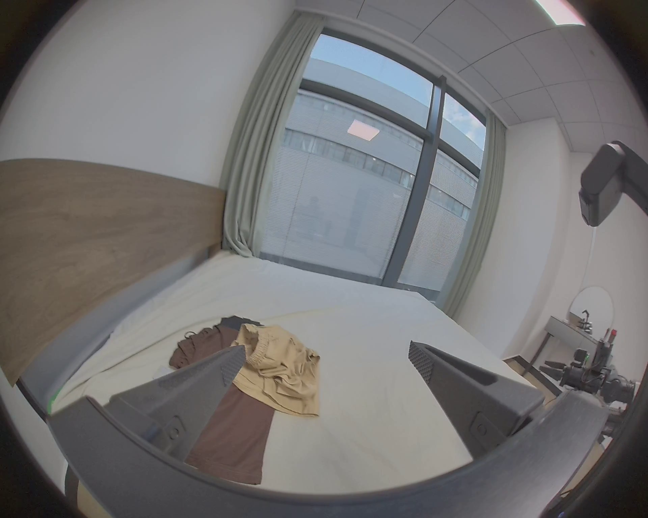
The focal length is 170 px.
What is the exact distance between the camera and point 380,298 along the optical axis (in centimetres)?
129.4

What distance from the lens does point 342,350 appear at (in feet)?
2.09

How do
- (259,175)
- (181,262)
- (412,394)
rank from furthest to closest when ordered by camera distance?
(259,175)
(181,262)
(412,394)

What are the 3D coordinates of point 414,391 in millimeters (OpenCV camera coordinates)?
(324, 471, 487)

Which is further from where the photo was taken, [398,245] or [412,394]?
[398,245]

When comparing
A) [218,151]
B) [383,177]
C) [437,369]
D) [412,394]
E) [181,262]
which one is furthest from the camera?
[383,177]

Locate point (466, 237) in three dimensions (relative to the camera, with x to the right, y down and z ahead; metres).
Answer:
(1.558, -0.238, 1.582)

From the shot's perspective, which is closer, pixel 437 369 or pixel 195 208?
pixel 437 369

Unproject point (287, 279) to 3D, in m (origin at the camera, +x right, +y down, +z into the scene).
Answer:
(-0.242, 0.135, 1.142)

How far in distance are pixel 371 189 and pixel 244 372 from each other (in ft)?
5.28

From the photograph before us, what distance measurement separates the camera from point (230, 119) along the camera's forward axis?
904 millimetres

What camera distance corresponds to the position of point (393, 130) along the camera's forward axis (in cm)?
138.6

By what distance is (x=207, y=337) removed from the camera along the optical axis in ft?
1.40

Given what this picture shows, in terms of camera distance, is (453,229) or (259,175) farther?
(453,229)

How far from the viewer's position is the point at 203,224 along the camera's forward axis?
3.001ft

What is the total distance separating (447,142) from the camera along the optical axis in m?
1.42

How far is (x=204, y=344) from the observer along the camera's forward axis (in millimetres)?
397

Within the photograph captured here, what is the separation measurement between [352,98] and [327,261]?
59.61 inches

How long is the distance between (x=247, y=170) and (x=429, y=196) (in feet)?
5.42

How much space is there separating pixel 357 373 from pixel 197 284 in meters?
0.79

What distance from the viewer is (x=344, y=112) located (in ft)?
4.16

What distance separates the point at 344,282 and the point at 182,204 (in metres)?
1.22

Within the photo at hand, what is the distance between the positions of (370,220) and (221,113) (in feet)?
4.74
